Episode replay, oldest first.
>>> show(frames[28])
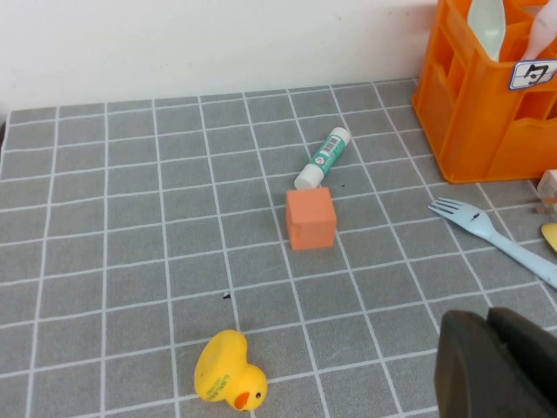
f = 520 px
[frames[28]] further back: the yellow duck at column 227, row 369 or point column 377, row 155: point column 377, row 155
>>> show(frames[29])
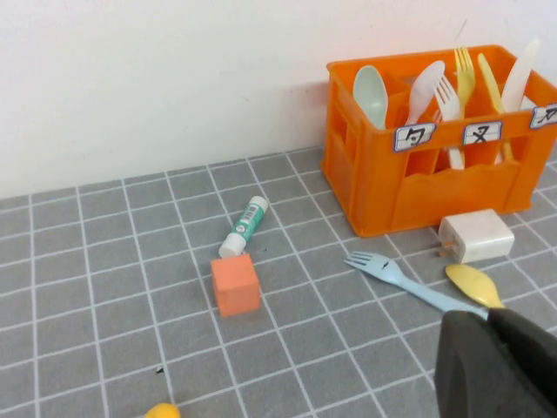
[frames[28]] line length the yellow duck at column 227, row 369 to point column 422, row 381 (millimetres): 141
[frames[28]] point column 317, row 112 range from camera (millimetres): 577
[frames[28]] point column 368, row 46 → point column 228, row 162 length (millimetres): 213
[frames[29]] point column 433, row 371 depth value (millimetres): 432
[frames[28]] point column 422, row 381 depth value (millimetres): 375
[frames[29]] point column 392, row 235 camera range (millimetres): 551
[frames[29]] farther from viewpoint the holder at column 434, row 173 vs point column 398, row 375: holder at column 434, row 173
